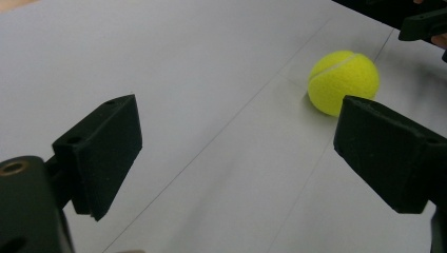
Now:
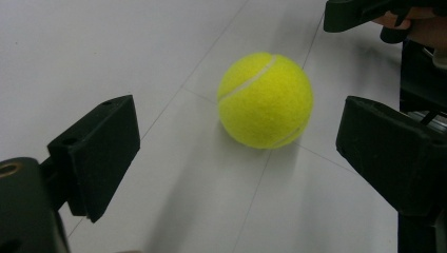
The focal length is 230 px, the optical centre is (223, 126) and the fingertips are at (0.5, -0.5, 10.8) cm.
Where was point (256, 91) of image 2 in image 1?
[343, 70]
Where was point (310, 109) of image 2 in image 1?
[377, 88]
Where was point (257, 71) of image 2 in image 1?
[344, 58]
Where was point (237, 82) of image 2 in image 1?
[329, 65]
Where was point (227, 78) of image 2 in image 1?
[321, 63]
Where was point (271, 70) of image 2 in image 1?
[354, 59]
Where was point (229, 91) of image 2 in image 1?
[322, 70]
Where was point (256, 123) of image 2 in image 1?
[339, 91]
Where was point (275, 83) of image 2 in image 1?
[356, 67]
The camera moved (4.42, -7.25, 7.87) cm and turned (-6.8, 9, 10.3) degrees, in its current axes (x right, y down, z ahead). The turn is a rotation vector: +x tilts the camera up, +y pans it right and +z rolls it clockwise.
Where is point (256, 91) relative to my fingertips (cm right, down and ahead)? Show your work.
Same point in image 1: (343, 70)
Lens distortion: small
With the camera's turn undone = (343, 70) rotated by (6.8, -9, -10.3) degrees = (290, 28)
Shift in y = 28 − 91 = -63 px
Pixels from centre = 28 − 126 = -98 px
Depth = (focal length × move down − pixels from centre × move ahead) ÷ shift = (230 × (-7.25) − (-98) × 7.87) ÷ (-63) = (-1667.5 − (-771.26)) ÷ (-63) = -896.24 ÷ (-63) = 14.2 cm
Right of the camera = (x − centre x) × depth ÷ focal length = (256 − 223) × 14.2 ÷ 230 = 2.0 cm
Down from the camera = (y − centre y) × depth ÷ focal length = (91 − 126) × 14.2 ÷ 230 = -2.2 cm
Offset = (right, down, depth) − fingertips = (2.0, -2.2, 14.2) − (0.5, -0.5, 10.8) = (1.5, -1.7, 3.4) cm
Would closing now pinch that exact spot? no
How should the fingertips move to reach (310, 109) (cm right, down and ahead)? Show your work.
Same point in image 1: (377, 88)
Lens distortion: small
With the camera's turn undone = (377, 88) rotated by (6.8, -9, -10.3) degrees = (323, 41)
Shift in y = 41 − 109 = -68 px
Pixels from centre = 41 − 126 = -85 px
Depth = (focal length × move down − pixels from centre × move ahead) ÷ shift = (230 × (-7.25) − (-85) × 7.87) ÷ (-68) = (-1667.5 − (-668.95)) ÷ (-68) = -998.55 ÷ (-68) = 14.7 cm
Right of the camera = (x − centre x) × depth ÷ focal length = (310 − 223) × 14.7 ÷ 230 = 5.6 cm
Down from the camera = (y − centre y) × depth ÷ focal length = (109 − 126) × 14.7 ÷ 230 = -1.1 cm
Offset = (right, down, depth) − fingertips = (5.6, -1.1, 14.7) − (0.5, -0.5, 10.8) = (5.1, -0.6, 3.9) cm
Would closing now pinch that exact spot? no
